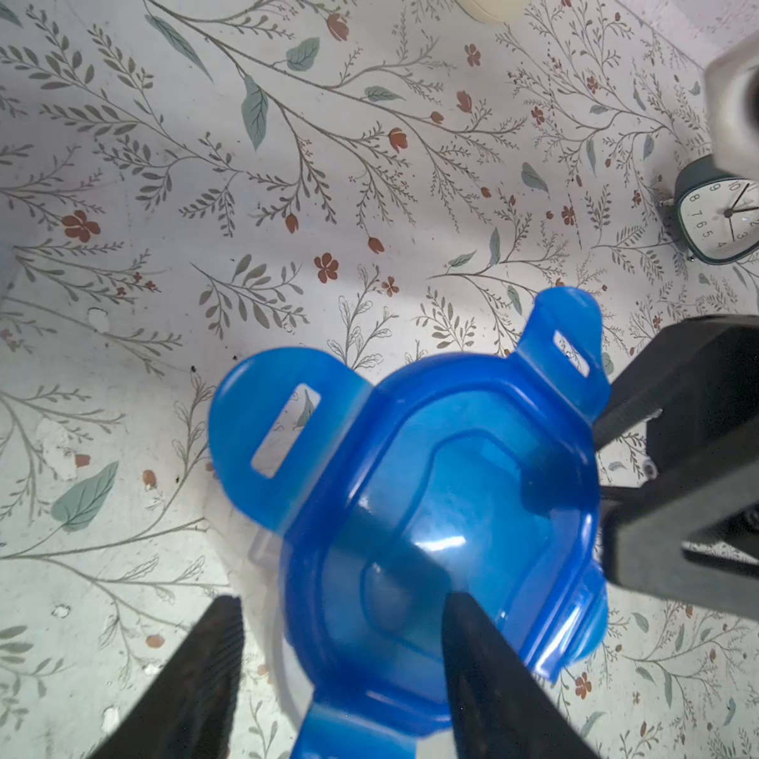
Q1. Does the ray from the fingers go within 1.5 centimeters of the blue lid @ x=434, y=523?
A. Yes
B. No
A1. B.

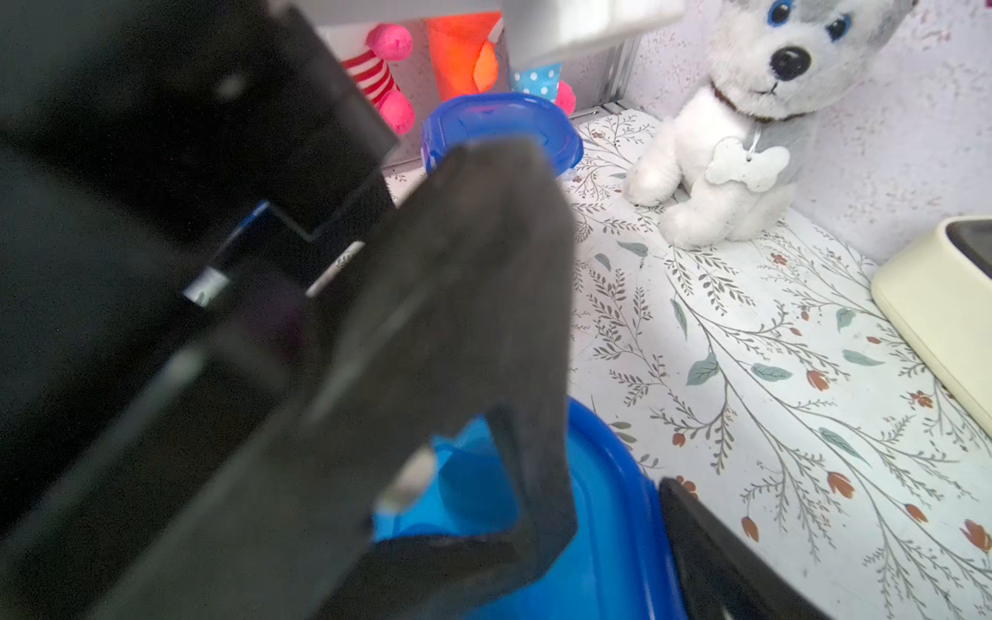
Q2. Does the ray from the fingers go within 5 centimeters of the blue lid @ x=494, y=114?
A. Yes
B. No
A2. B.

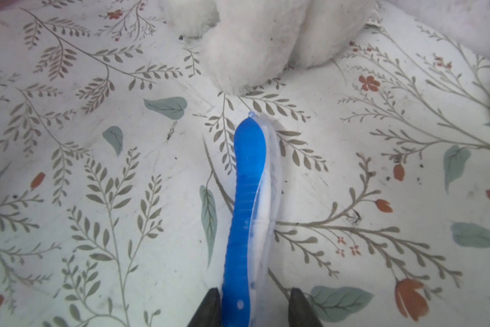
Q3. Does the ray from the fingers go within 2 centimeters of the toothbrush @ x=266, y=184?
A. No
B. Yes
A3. A.

